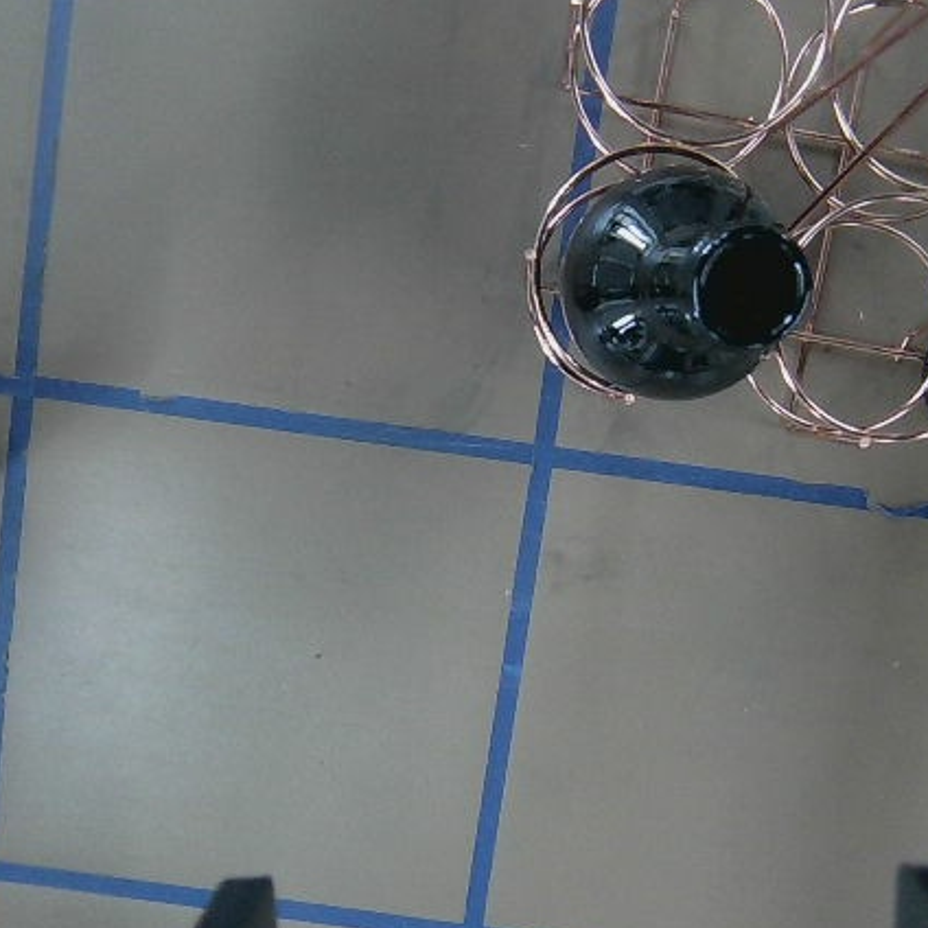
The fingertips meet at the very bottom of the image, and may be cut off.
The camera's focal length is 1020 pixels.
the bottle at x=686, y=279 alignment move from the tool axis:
2.8 centimetres right / 10.3 centimetres up.
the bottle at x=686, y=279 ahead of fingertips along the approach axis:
7.8 centimetres.
